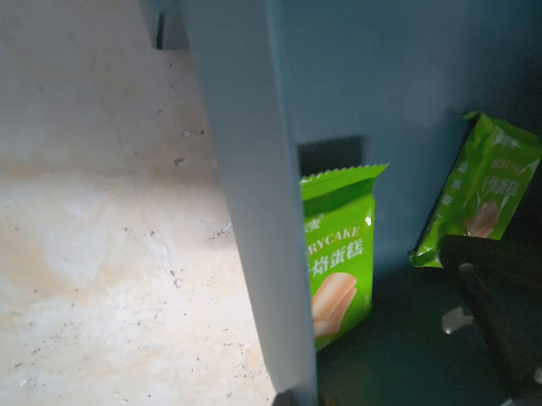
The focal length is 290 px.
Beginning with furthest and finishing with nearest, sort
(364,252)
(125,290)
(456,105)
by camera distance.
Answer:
(125,290)
(456,105)
(364,252)

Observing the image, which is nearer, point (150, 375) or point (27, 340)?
point (27, 340)

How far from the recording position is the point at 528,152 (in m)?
0.124

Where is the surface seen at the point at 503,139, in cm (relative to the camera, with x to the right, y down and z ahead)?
(9.8, -2.5, 11.8)

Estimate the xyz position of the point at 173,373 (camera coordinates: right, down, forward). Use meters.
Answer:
(-0.061, 0.103, 0.183)

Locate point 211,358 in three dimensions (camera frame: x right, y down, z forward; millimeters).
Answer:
(-39, 98, 190)

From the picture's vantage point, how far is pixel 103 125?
0.147 m

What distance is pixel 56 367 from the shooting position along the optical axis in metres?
0.159

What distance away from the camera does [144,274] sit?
166 millimetres

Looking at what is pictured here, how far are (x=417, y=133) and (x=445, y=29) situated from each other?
0.036 meters

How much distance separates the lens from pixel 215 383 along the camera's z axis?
194mm

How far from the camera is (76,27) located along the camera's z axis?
13.8 cm

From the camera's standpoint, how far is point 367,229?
0.096 m

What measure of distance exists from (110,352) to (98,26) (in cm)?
15.4

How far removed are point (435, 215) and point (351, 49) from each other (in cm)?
7.9

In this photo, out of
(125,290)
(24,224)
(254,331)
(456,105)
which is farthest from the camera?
(254,331)

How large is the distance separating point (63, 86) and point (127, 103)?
24 mm

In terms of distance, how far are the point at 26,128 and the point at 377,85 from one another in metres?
0.147

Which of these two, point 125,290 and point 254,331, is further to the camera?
point 254,331

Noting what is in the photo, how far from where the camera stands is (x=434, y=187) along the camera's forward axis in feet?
0.427

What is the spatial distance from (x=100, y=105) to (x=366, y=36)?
11.9 cm

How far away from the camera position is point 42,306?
5.99 inches

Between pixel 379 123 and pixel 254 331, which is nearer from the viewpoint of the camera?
pixel 379 123
